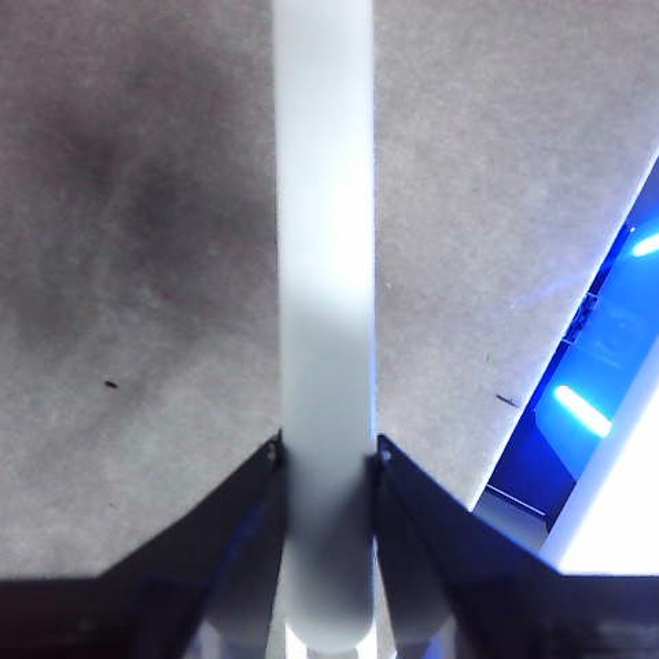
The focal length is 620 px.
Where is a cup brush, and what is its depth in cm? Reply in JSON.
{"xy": [326, 275], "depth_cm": 10.8}
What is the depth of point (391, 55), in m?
0.236
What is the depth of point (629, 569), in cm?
25.2
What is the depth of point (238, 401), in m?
0.247
